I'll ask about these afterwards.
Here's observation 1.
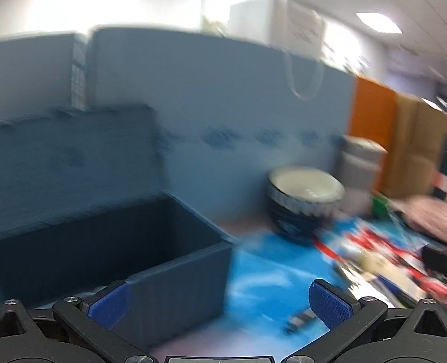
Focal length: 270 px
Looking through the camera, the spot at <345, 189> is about 0.50 meters away.
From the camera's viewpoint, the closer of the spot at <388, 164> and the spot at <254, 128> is the spot at <254, 128>.
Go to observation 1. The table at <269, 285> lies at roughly 0.30 meters from the camera.
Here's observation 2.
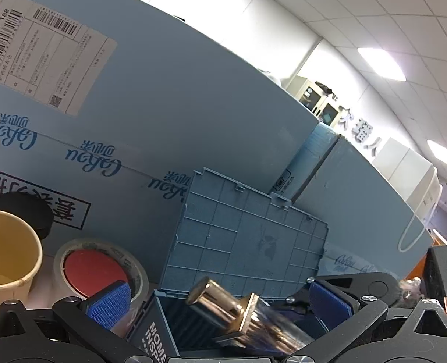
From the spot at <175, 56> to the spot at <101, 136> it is 0.09 meters.
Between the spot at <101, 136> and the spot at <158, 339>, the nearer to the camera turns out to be the spot at <158, 339>.
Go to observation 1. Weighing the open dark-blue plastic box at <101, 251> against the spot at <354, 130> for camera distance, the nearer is the open dark-blue plastic box at <101, 251>.
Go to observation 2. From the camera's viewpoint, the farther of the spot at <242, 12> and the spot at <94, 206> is the spot at <242, 12>.
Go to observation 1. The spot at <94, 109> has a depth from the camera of 0.25 meters.
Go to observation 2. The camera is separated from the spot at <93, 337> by 0.06 meters.
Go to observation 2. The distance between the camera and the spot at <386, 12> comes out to 1.95 meters.
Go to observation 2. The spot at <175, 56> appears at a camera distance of 0.21 meters.
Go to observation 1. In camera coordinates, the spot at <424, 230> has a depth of 0.46 meters.
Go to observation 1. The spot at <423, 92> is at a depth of 4.62 meters.
